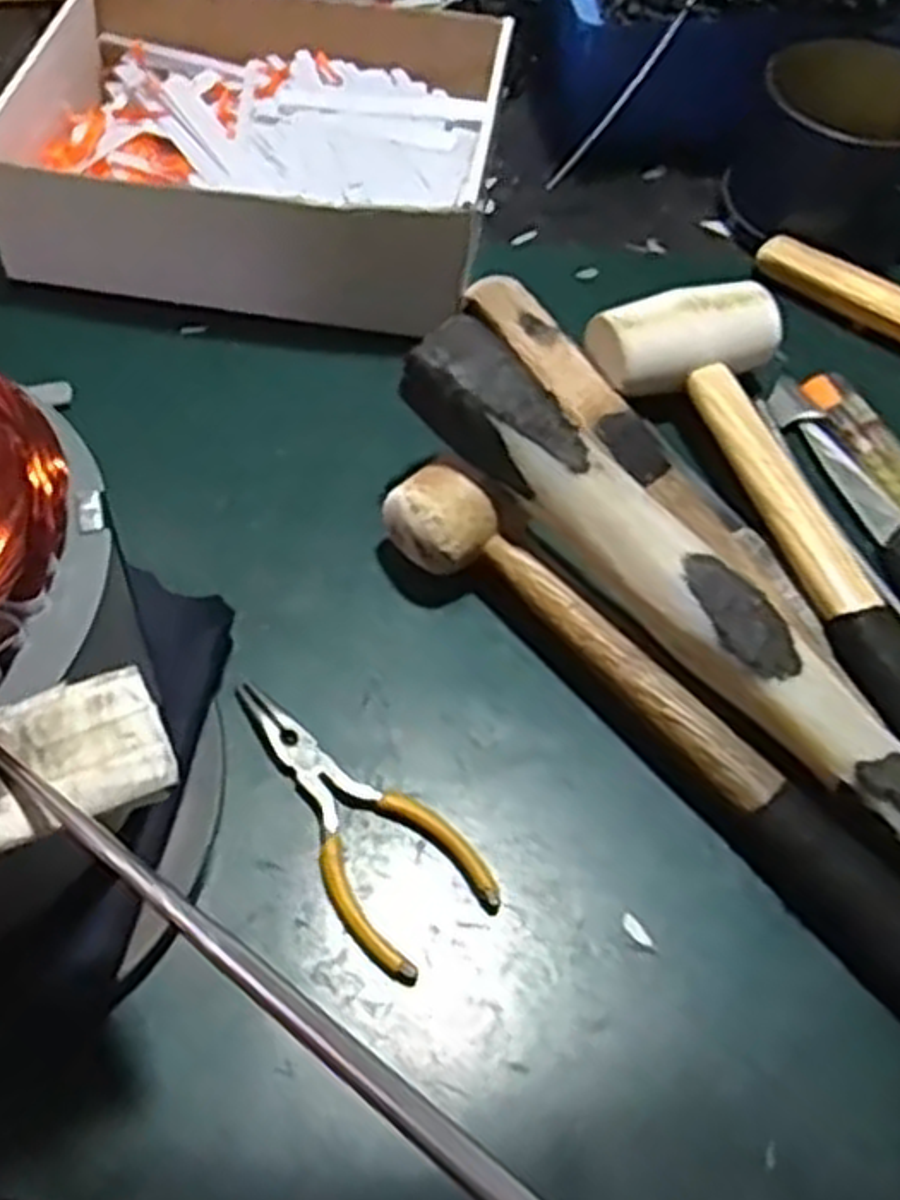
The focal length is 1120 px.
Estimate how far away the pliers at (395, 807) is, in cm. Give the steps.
Edge pixels: (240, 685), (414, 984)
Real span across the view ≈ 12.6 cm
Span in the image = √((414 − 240)² + (984 − 685)²) = 346 px
Depth = focal length × real span / span in the image = 1120 × 12.6 / 346 = 40.8 cm
